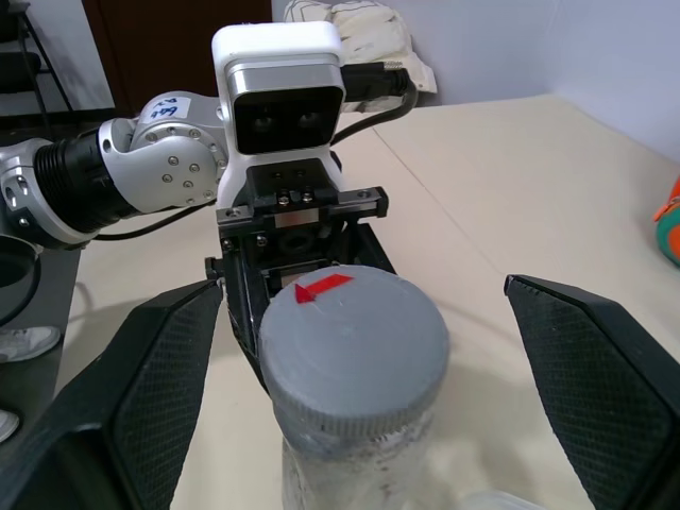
(1) The spot at [124, 171] to the grey lid at [355, 357], how far? Answer in m. No need to be exact. Reply in plain English.
Solution: Straight-line distance, the spot at [124, 171] to the grey lid at [355, 357]: 0.21 meters.
(2) how far is it the spot at [304, 62] to the spot at [640, 359]
Answer in m. No need to be exact. Reply in plain English.
Solution: In the real scene, the spot at [304, 62] and the spot at [640, 359] are separated by 0.14 meters, point to point.
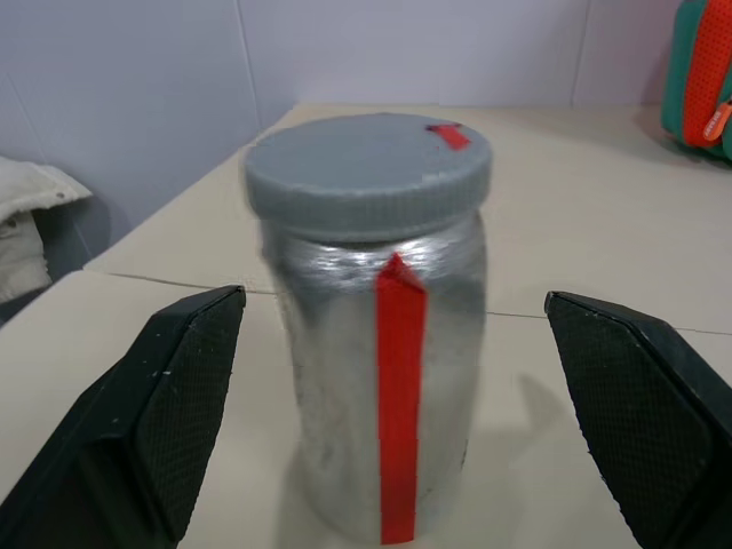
(3) The spot at [159, 428] to the spot at [419, 368], how far? Answer in m. No need to be exact. Reply in plain English.
Solution: Straight-line distance, the spot at [159, 428] to the spot at [419, 368]: 0.05 meters.
(4) how far is it the spot at [612, 436] to the spot at [428, 532]
Answer in m. No need to be exact. Reply in plain English.
Solution: In the real scene, the spot at [612, 436] and the spot at [428, 532] are separated by 0.08 meters, point to point.
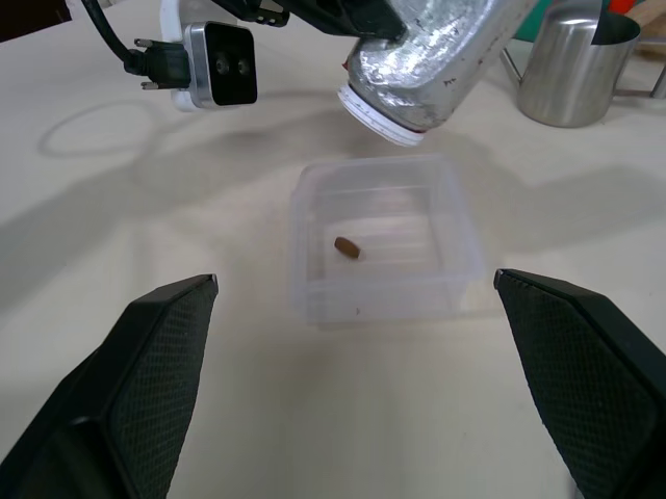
(5) The spot at [592, 188] to the brown pellet at [346, 245], how far? Answer in m. No need to be exact. Reply in plain English.
Solution: Straight-line distance, the spot at [592, 188] to the brown pellet at [346, 245]: 0.21 meters.
(6) how far is it the spot at [379, 204] to the spot at [155, 225]
Answer in m. No need to be exact. Reply in plain English.
Solution: In the real scene, the spot at [379, 204] and the spot at [155, 225] are separated by 0.19 meters, point to point.
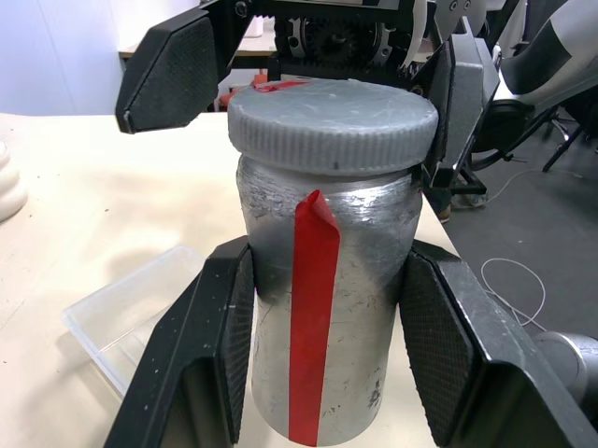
(7) The small silver-grey metal jar at [327, 327] to the spot at [584, 70], how far? Answer in m. No need to be exact. Reply in plain English.
Solution: Straight-line distance, the small silver-grey metal jar at [327, 327] to the spot at [584, 70]: 0.29 meters.
(8) how far is it the spot at [282, 33] to the spot at [69, 260]
Answer in m. No need to be exact. Reply in plain English.
Solution: In the real scene, the spot at [282, 33] and the spot at [69, 260] are separated by 0.33 meters, point to point.
